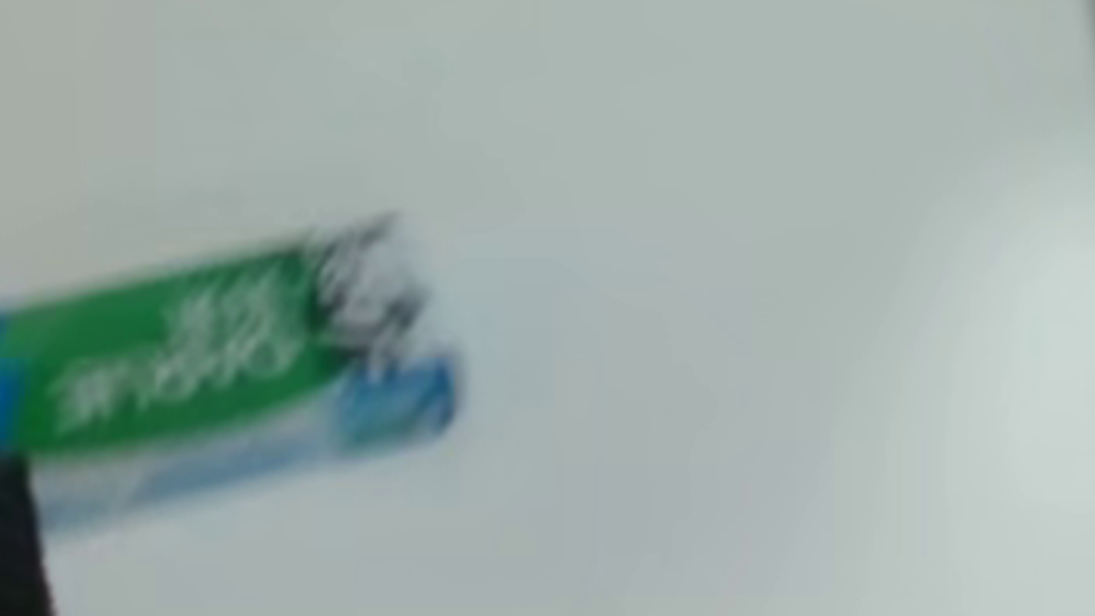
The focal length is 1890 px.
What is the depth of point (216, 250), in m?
0.632
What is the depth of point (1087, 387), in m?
0.644
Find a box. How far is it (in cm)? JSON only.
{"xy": [104, 371], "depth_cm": 54.5}
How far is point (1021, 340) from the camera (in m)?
0.654
